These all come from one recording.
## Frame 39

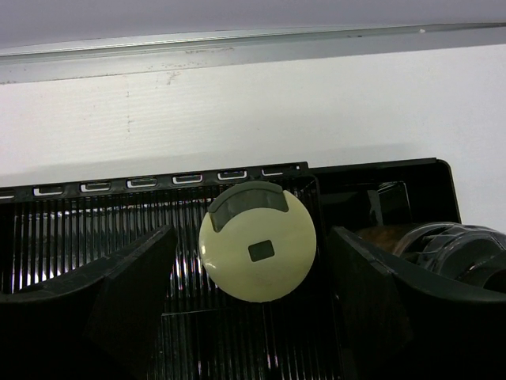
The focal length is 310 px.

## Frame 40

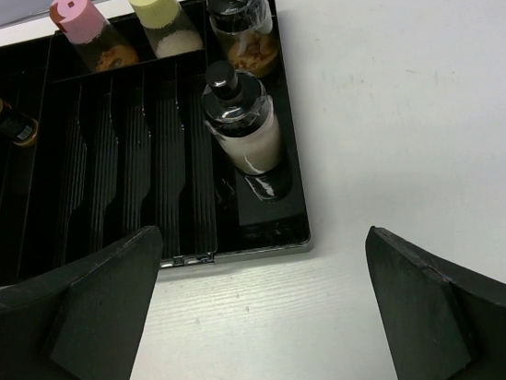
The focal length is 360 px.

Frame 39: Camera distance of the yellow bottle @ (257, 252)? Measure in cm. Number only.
12.0
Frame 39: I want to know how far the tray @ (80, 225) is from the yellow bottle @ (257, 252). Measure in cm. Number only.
15.6
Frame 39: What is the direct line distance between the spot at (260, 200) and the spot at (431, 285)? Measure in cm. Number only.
6.6
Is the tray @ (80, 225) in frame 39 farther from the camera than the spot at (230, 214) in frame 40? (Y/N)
N
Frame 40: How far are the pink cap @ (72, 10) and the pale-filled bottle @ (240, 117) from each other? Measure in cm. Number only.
24.7
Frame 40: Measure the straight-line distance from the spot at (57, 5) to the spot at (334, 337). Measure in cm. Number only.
45.5
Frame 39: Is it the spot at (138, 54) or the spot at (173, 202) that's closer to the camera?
spot at (173, 202)
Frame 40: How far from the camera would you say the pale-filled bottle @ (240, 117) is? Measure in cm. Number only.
30.6
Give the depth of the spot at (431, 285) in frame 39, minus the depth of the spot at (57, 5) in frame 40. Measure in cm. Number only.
-32.6
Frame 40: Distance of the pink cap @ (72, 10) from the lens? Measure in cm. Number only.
39.4
